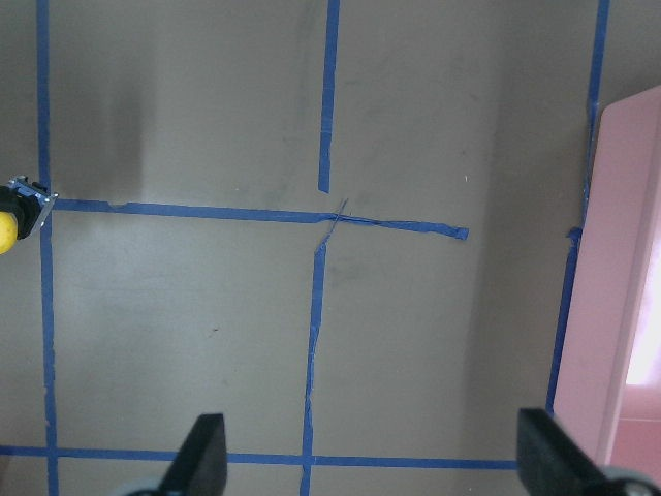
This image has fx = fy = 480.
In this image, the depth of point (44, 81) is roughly 40.4 cm.
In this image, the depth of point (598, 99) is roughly 42.7 cm.
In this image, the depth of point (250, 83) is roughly 41.1 cm.
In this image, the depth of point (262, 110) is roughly 41.5 cm.
